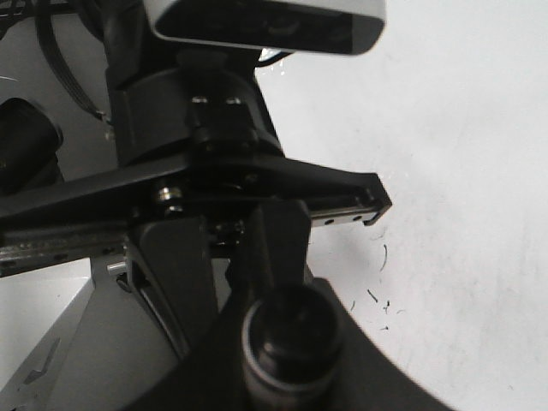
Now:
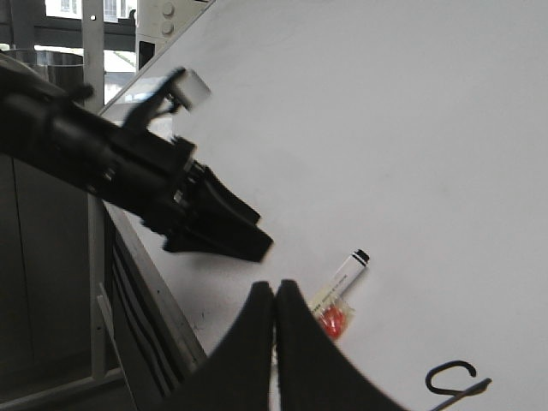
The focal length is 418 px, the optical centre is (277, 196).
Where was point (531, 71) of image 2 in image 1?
out of view
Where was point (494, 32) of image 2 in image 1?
out of view
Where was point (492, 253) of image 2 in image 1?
out of view
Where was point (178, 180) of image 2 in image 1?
moved
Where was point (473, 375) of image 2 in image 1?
out of view
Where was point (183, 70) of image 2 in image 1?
moved
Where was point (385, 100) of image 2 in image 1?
out of view
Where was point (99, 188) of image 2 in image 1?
moved
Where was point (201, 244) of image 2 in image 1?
moved
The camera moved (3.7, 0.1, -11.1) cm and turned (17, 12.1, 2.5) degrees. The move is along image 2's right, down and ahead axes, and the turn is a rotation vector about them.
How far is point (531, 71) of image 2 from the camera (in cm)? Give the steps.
In image 1: out of view, so can't triangulate
Estimated depth ≈ 36.5 cm
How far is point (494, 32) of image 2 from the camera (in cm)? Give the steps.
In image 1: out of view, so can't triangulate
Estimated depth ≈ 40.7 cm
